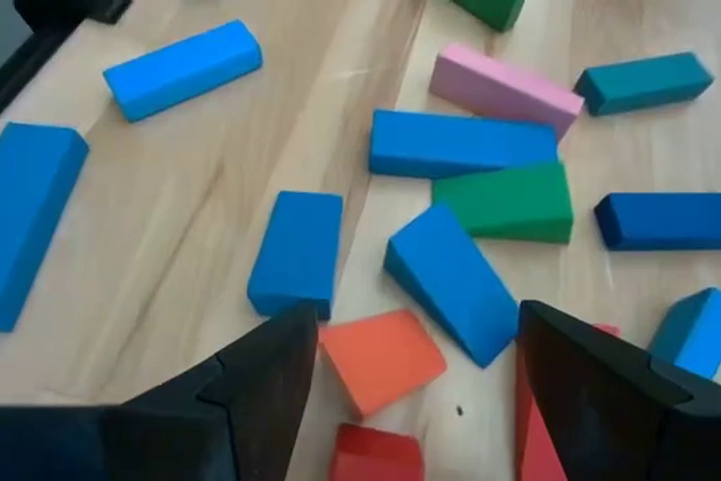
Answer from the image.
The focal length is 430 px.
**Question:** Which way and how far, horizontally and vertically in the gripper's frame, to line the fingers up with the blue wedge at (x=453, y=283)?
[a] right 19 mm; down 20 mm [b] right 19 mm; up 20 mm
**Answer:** [a] right 19 mm; down 20 mm

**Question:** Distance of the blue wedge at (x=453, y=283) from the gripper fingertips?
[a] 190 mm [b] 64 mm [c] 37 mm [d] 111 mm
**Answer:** [b] 64 mm

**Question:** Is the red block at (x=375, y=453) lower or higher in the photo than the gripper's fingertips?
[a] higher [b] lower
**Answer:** [b] lower

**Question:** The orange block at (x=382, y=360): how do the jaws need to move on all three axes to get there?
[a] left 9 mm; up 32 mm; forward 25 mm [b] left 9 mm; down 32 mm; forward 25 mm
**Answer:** [b] left 9 mm; down 32 mm; forward 25 mm

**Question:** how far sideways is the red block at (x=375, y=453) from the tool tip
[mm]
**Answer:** Left 11 mm.

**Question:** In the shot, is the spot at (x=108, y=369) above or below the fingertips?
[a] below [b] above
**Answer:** [a] below

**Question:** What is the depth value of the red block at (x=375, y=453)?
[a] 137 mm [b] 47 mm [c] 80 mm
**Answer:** [a] 137 mm

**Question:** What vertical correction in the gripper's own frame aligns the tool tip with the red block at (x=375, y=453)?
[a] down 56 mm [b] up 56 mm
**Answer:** [a] down 56 mm

